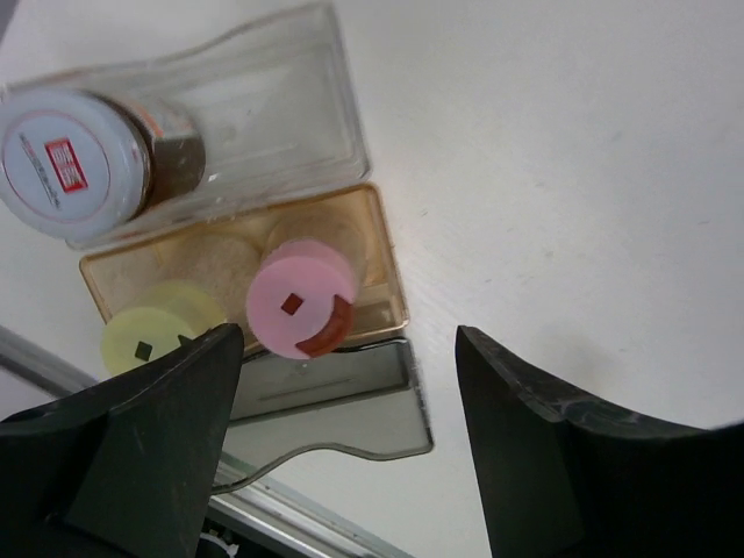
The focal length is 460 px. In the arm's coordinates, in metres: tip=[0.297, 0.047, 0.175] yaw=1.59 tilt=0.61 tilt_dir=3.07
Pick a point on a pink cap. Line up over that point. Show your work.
Pink cap: pixel (303, 290)
Where the gripper would land: (345, 291)
Gap right in the picture ≈ -0.017 m
Gap up in the picture ≈ 0.001 m
Picture right, in the arm's axes = (cos(yaw), sin(yaw)) = (cos(1.59), sin(1.59)) = (-0.019, 1.000)
Picture up, in the arm's axes = (-sin(yaw), cos(yaw)) = (-1.000, -0.019)
Move = gap right · picture right + gap up · picture up = -0.017 · (-0.019, 1.000) + 0.001 · (-1.000, -0.019) = (-0.001, -0.017) m
New position = tip + move = (0.297, 0.047) + (-0.001, -0.017) = (0.296, 0.030) m
Distance to move = √((-0.001)² + (-0.017)²) = 0.017 m
Lined up already (within 0.02 m)? 0.017 < 0.02, so yes
